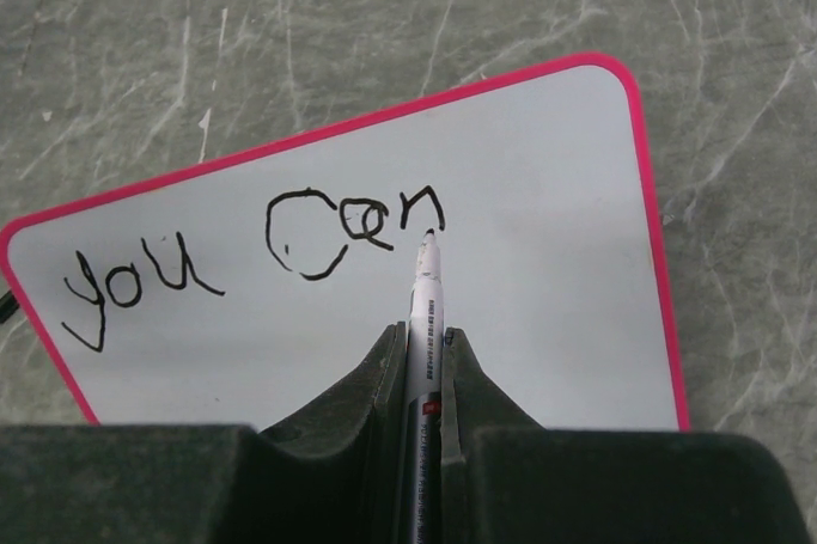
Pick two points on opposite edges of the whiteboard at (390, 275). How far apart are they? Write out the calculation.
True span ≈ 34.9 cm
Endpoints: (35, 326), (660, 237)
Apparent span = √((660 − 35)² + (326 − 237)²) = 631 px
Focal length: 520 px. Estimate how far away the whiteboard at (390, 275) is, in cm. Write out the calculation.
Depth = focal length × true span / apparent span = 520 × 34.9 / 631 = 28.8 cm
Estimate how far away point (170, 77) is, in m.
0.502
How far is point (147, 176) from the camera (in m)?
0.479
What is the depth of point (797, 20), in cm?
41.8
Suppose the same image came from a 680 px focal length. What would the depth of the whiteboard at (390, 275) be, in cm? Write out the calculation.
Depth = focal length × true span / apparent span = 680 × 34.9 / 631 = 37.6 cm
